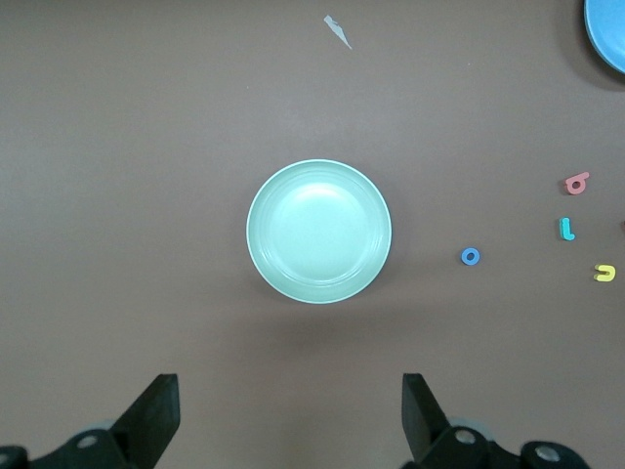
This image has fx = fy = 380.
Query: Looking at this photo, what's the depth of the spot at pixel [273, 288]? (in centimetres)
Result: About 55.3 cm from the camera.
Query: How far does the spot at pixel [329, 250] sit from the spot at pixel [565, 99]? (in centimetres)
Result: 38.0 cm
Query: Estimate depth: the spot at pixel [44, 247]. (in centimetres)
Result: Around 55.5 cm.
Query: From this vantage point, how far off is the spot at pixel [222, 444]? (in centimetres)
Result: I'd say 58.5 cm.
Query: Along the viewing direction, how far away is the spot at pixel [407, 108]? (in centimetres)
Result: 51.5 cm.
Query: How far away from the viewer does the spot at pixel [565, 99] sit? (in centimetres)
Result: Its depth is about 50.7 cm.
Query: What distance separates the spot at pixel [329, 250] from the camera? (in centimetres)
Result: The depth is 53.7 cm.
